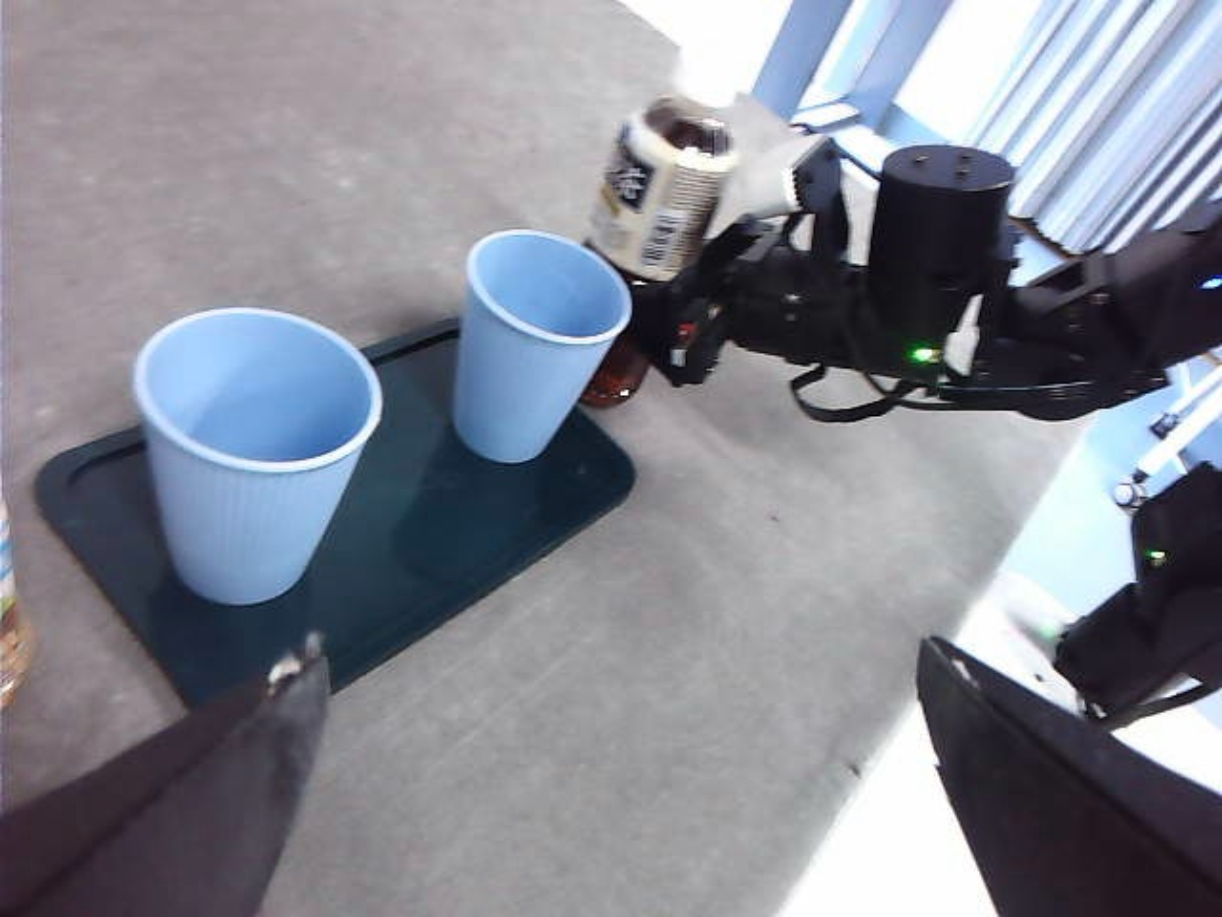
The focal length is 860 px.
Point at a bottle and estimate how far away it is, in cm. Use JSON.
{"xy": [673, 157], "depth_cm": 42.7}
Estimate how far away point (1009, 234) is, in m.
0.405
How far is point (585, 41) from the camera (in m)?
0.937
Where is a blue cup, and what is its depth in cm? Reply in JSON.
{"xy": [548, 304], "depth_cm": 48.0}
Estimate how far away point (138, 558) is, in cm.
37.6
